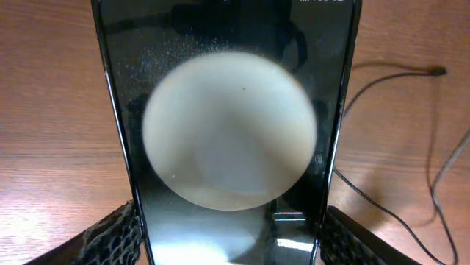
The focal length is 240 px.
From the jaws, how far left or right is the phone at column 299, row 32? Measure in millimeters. 20 millimeters right, roughly.
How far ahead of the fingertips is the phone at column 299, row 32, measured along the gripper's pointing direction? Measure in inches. Around 0.2 inches to go.
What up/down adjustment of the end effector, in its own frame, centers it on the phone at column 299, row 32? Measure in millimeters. It's 68 millimeters up.
